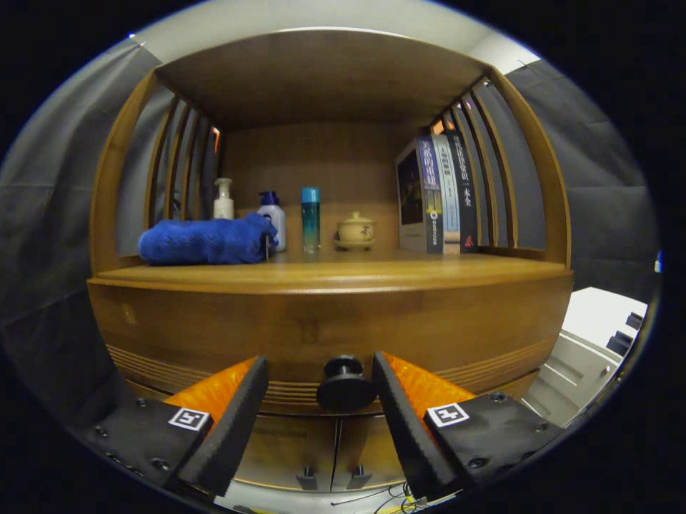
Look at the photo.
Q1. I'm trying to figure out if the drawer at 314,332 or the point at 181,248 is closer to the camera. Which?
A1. The drawer at 314,332

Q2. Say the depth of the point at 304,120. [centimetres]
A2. 52.2 cm

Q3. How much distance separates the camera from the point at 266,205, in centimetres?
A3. 47.6 cm

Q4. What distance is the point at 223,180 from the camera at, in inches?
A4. 18.3 in

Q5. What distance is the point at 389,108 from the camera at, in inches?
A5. 17.9 in

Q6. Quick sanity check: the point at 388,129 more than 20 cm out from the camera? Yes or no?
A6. Yes

